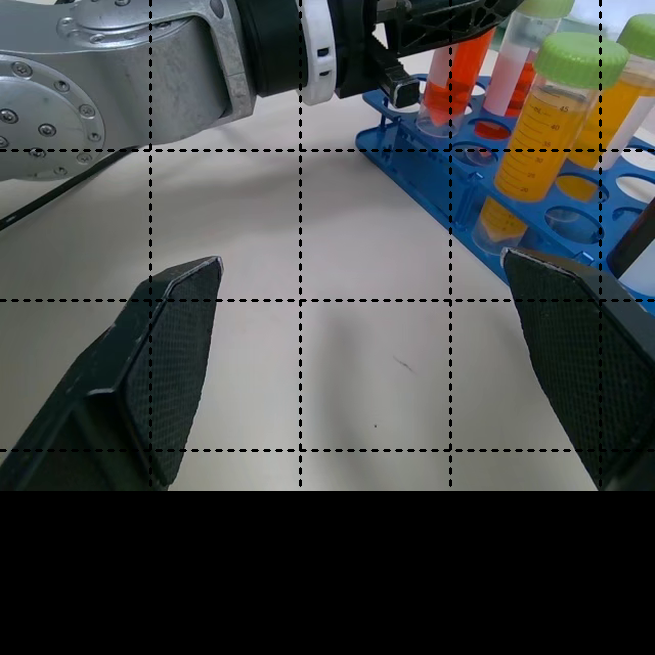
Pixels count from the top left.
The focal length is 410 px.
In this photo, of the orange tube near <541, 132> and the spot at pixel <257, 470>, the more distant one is the orange tube near <541, 132>.
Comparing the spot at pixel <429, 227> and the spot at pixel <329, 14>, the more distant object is the spot at pixel <429, 227>.
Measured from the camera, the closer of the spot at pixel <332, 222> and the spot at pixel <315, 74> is the spot at pixel <315, 74>.
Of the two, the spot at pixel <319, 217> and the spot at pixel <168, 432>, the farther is the spot at pixel <319, 217>.
